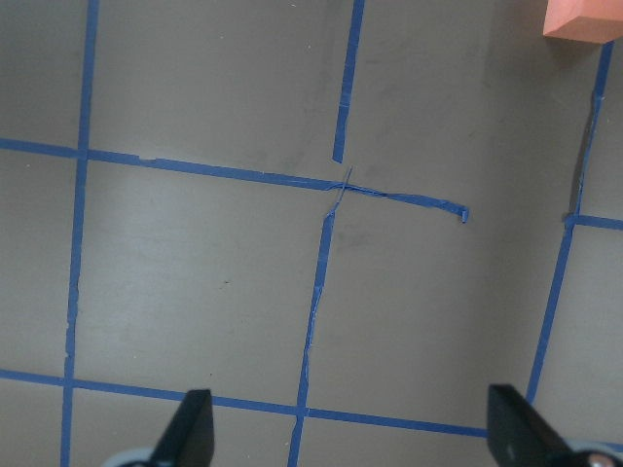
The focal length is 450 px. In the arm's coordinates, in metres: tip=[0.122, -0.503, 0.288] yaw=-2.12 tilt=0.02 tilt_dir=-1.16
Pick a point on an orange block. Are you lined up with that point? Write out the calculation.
Orange block: at (578, 19)
Where the gripper would land: (324, 267)
Error right in the image ≈ 0.212 m
Error up in the image ≈ 0.211 m
Image right, in the arm's axes = (cos(yaw), sin(yaw)) = (cos(-2.12), sin(-2.12)) = (-0.522, -0.853)
Image up, in the arm's axes = (-sin(yaw), cos(yaw)) = (0.853, -0.522)
Move = error right × image right + error up × image up = 0.212 × (-0.522, -0.853) + 0.211 × (0.853, -0.522) = (0.069, -0.291) m
Goal = tip + move = (0.122, -0.503) + (0.069, -0.291) = (0.191, -0.794) m
Distance to move = √(0.069² + (-0.291)²) = 0.299 m
Lined up (within 0.02 m)? 0.299 ≥ 0.02, so no
